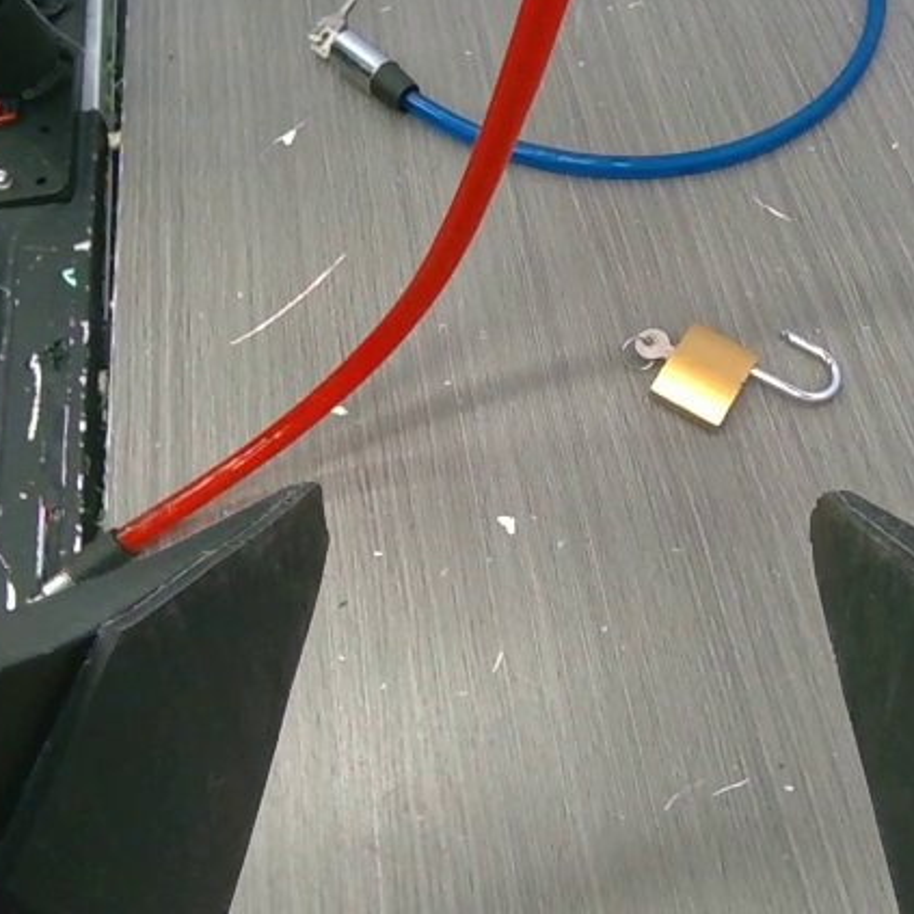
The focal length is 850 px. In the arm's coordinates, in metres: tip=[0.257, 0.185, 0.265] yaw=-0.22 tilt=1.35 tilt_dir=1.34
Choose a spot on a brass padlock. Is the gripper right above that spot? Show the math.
Brass padlock: at (707, 368)
Spot straight below the gripper: (534, 710)
Error right in the image ≈ 0.083 m
Error up in the image ≈ 0.163 m
Image right, in the arm's axes = (cos(yaw), sin(yaw)) = (cos(-0.22), sin(-0.22)) = (0.976, -0.218)
Image up, in the arm's axes = (-sin(yaw), cos(yaw)) = (0.218, 0.976)
Move = error right × image right + error up × image up = 0.083 × (0.976, -0.218) + 0.163 × (0.218, 0.976) = (0.117, 0.141) m
Target = tip + move = (0.257, 0.185) + (0.117, 0.141) = (0.374, 0.326) m
Length of the move = √(0.117² + 0.141²) = 0.183 m
Lined up (within 0.02 m)? 0.183 ≥ 0.02, so no
